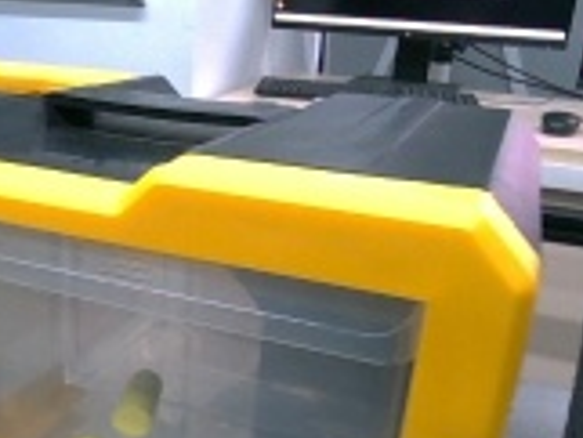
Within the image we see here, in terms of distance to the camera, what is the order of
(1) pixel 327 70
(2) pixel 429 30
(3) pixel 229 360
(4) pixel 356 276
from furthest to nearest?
(1) pixel 327 70, (2) pixel 429 30, (3) pixel 229 360, (4) pixel 356 276

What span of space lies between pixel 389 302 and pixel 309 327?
15mm

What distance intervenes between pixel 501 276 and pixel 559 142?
4.276 ft

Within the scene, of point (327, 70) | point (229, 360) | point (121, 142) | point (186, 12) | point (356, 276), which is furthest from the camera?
point (327, 70)

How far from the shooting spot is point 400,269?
0.14m

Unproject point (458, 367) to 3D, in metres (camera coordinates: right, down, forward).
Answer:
(0.028, 0.026, 0.141)

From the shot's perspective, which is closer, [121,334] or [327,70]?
[121,334]

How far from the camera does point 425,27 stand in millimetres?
1689

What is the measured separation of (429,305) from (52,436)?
0.10m

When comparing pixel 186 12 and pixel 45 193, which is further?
pixel 186 12

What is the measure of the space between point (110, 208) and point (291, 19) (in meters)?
1.65

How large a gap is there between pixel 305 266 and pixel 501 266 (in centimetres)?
3.3

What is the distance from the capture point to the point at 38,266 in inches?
6.41

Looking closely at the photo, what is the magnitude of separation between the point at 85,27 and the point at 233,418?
1365mm

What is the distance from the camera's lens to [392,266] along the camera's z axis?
14.0 cm

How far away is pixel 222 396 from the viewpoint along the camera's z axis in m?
0.17

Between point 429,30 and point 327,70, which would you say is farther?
point 327,70

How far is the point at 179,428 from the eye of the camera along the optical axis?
6.92 inches

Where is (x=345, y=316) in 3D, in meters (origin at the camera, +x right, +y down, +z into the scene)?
(0.010, 0.018, 0.148)

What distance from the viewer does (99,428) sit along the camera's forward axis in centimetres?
18.3

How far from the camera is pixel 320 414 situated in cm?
16.3

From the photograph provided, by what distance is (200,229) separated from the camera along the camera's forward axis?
14.9cm

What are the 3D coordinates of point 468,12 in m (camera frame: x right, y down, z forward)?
(0.339, -0.402, 1.660)
